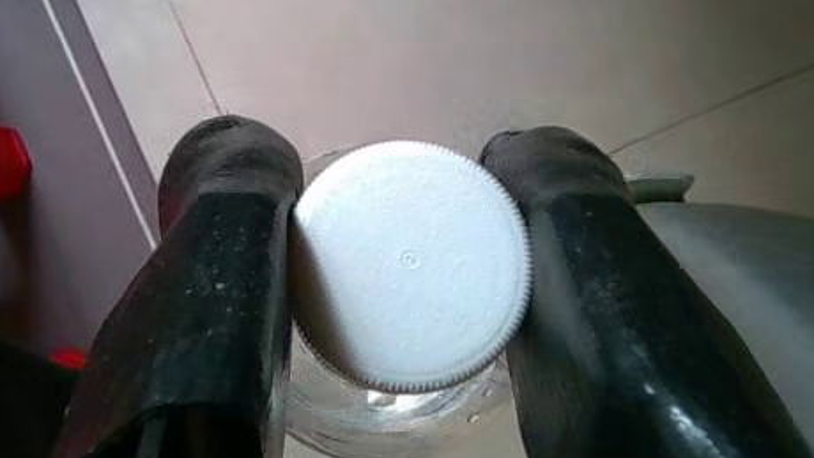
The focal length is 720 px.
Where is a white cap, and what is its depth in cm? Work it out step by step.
Position in the image: (413, 267)
Edge pixels: (410, 142), (410, 391)
Span in pixels = 391 − 142 = 249 px
Real span ≈ 2.6 cm
Depth = focal length × real span / span in pixels = 720 × 2.6 / 249 = 7.5 cm
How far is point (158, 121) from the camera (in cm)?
72.0
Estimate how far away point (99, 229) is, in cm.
73.4
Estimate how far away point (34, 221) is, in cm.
74.8
